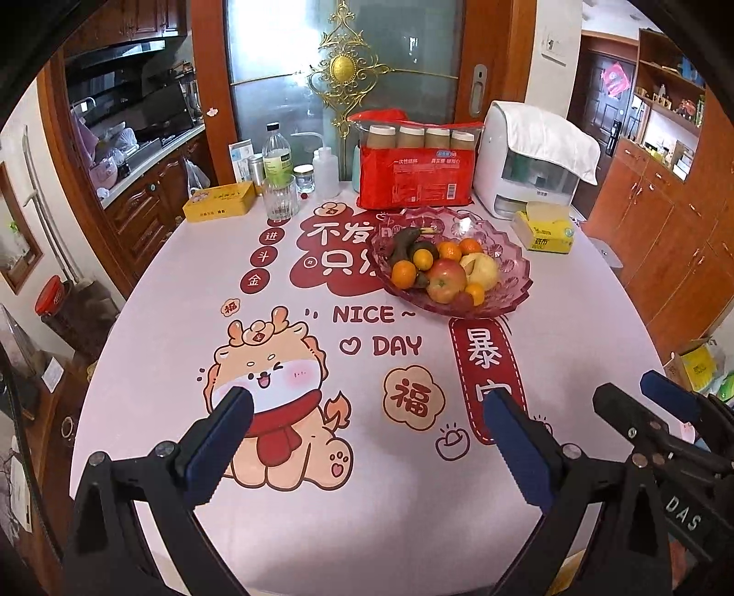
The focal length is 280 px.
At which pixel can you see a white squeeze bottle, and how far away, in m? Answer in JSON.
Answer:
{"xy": [326, 172], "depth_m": 0.605}

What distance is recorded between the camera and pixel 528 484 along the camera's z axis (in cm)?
6.6

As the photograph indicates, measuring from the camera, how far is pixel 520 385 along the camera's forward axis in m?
0.346

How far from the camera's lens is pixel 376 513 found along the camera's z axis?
24.9 centimetres

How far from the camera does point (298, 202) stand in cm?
64.2

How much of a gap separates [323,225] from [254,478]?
1.596ft

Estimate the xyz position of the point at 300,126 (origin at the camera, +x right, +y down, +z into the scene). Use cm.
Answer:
(-17.2, -49.3, 62.4)

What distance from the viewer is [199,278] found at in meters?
0.474

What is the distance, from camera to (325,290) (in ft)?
1.494

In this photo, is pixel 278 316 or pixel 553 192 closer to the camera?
pixel 278 316

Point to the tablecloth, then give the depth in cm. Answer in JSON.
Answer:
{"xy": [183, 294], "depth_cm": 44.8}

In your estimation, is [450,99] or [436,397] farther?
[450,99]

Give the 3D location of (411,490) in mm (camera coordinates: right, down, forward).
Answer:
(51, 200, 265)

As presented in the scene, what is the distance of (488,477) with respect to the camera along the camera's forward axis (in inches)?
10.63

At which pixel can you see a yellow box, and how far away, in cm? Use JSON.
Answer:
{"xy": [220, 206], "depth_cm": 59.1}

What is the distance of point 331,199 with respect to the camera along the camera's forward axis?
0.651 meters

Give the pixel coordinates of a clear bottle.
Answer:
(278, 158)

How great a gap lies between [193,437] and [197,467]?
0.012 meters

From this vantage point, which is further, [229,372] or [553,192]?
[553,192]

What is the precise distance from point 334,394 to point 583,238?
0.772 metres

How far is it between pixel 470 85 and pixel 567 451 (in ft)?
2.597

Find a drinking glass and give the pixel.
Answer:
[280, 199]
